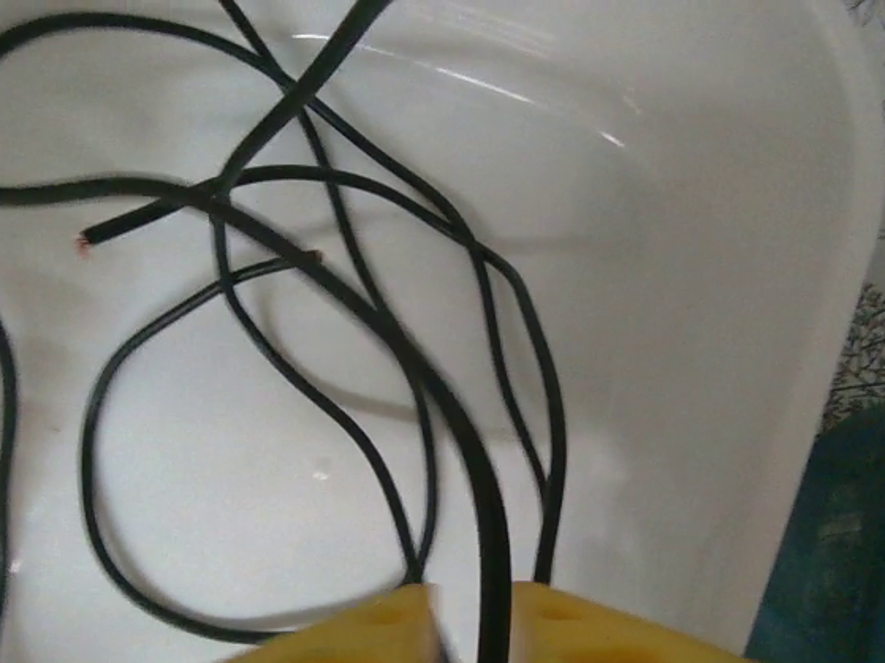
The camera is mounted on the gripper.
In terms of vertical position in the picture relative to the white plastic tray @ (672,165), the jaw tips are further down.
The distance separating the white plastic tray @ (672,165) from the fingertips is 12.9 cm.
